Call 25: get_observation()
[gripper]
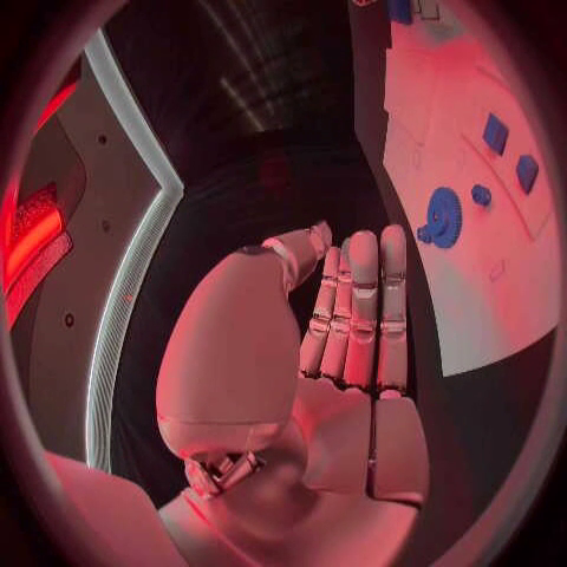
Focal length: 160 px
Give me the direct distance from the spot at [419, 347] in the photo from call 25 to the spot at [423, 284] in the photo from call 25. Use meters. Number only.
0.092
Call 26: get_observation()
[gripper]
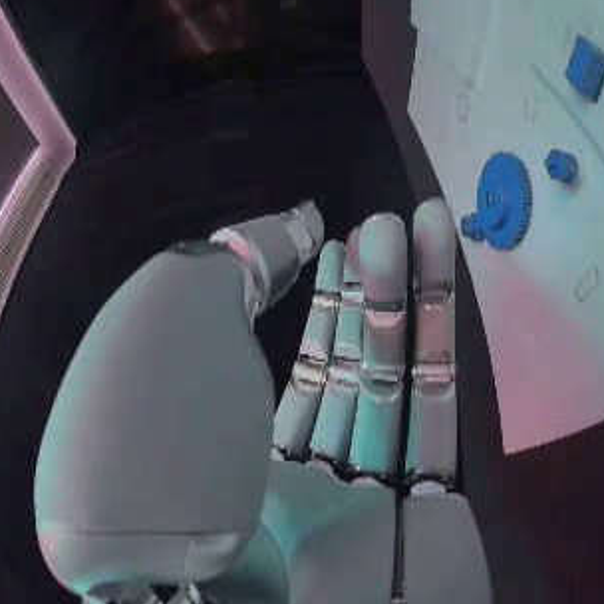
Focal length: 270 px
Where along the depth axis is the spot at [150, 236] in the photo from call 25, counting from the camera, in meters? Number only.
1.142
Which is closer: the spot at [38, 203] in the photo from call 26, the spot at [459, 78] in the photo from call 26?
spot at [459, 78] in the photo from call 26
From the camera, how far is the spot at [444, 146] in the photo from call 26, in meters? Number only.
0.281
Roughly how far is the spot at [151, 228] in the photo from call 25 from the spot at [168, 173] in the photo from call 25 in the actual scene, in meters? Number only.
0.655
